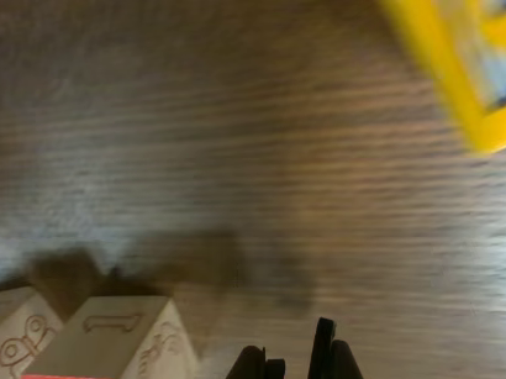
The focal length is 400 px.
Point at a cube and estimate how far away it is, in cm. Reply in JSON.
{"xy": [109, 378], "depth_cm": 9.5}
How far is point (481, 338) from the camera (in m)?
0.101
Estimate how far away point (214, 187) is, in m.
0.095
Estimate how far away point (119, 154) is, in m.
0.096
